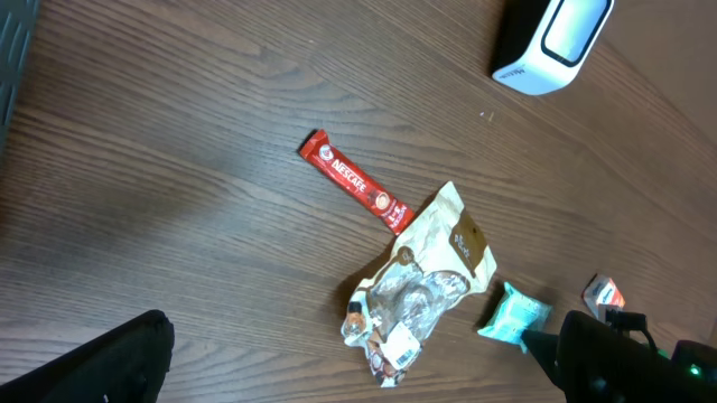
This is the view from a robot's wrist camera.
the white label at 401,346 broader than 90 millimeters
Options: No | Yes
No
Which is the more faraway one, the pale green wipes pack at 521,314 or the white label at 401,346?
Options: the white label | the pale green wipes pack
the pale green wipes pack
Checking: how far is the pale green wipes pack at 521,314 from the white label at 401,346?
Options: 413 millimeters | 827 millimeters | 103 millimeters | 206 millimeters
206 millimeters
